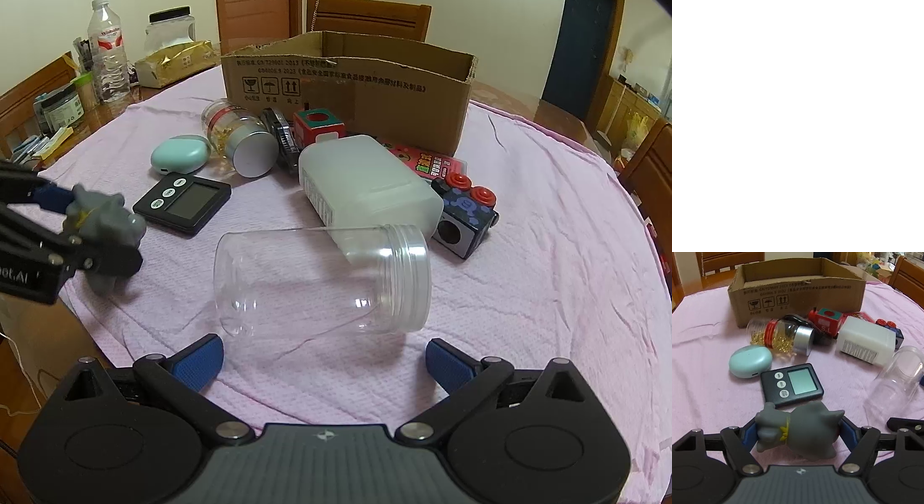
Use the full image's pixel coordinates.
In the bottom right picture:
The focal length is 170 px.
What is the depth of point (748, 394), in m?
0.20
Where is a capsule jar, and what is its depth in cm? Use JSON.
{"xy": [785, 335], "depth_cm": 21.8}
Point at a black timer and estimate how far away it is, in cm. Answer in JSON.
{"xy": [794, 384], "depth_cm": 20.2}
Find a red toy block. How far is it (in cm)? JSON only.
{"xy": [828, 320], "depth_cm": 23.2}
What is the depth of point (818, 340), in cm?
24.7
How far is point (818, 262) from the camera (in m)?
0.43
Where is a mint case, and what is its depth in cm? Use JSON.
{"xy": [750, 361], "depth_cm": 20.6}
